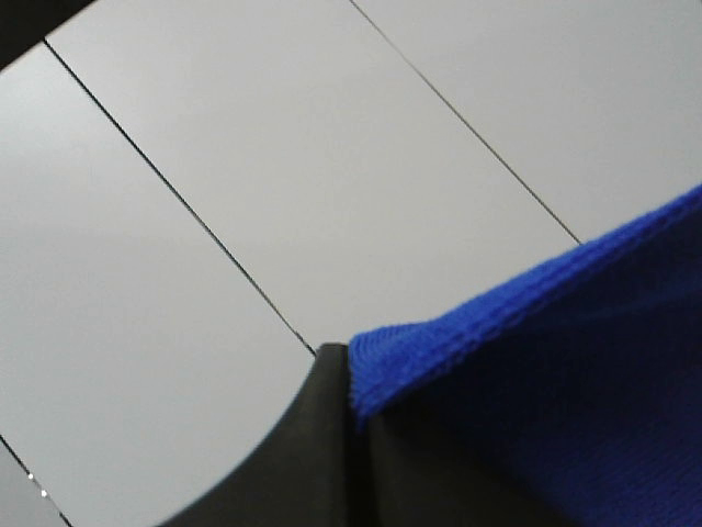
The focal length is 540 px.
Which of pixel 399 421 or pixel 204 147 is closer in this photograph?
pixel 399 421

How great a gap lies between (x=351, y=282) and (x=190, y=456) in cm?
33.5

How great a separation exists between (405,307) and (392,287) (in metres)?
0.04

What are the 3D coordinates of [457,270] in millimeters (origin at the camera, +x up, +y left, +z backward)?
(-46, -163, -808)

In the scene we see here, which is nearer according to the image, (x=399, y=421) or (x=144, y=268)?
(x=399, y=421)

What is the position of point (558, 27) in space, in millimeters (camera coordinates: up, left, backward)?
(326, -323, -843)

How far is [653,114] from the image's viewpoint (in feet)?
2.72

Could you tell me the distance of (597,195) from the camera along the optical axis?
820mm

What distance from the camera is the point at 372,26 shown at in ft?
2.78

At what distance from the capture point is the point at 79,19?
840 millimetres

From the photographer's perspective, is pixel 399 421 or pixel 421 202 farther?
pixel 421 202

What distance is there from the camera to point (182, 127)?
2.705 feet

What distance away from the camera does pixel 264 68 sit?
32.99 inches

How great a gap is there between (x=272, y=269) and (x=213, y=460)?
28.2 cm

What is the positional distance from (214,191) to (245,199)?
1.87 inches

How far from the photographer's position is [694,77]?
2.729 feet

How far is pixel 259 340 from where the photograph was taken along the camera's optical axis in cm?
79.1
